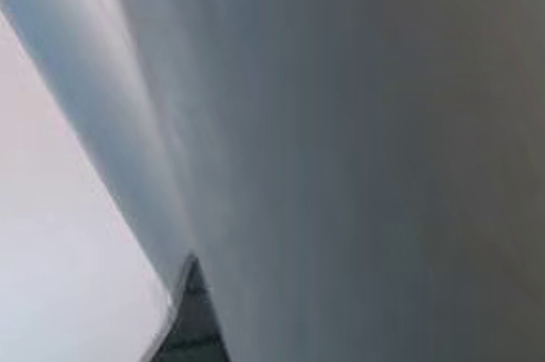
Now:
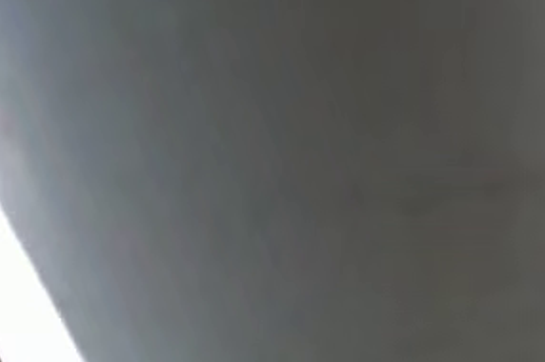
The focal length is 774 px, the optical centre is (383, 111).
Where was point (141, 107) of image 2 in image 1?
out of view
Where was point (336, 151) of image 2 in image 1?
out of view
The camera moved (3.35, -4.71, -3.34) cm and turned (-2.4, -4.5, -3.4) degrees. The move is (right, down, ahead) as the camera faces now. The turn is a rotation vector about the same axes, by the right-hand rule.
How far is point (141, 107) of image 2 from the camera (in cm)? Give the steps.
In image 1: out of view, so can't triangulate
Depth by eye ≈ 4.4 cm
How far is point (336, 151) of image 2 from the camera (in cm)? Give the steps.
In image 1: out of view, so can't triangulate
Depth by eye ≈ 4.5 cm
